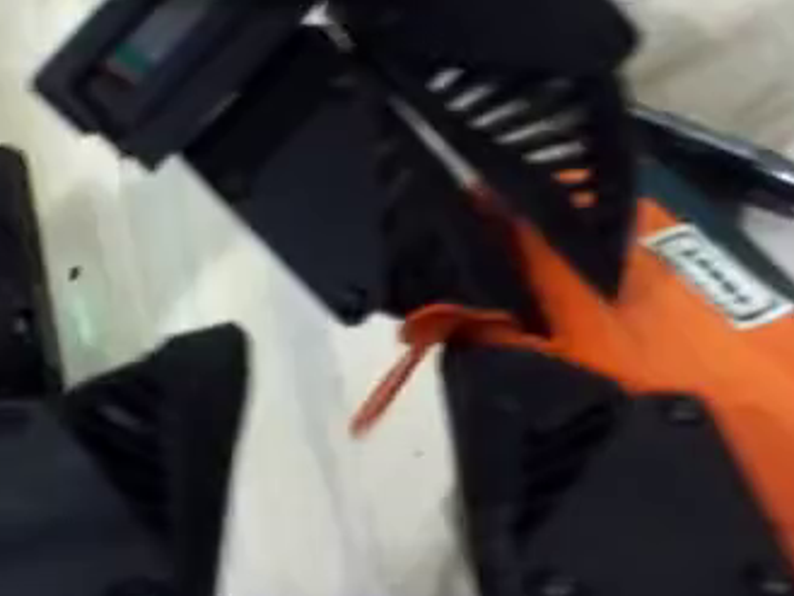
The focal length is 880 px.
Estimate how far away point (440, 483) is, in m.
0.32
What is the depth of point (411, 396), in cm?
33.0
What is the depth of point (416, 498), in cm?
32.4
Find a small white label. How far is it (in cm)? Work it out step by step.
Pixel: (732, 290)
Edges: (658, 232), (770, 319)
Apparent size = sqrt((770 - 658)^2 + (319 - 232)^2) = 142 px
Real size ≈ 3.6 cm
Distance = focal length * real size / apparent size = 880 * 3.6 / 142 = 22.3 cm
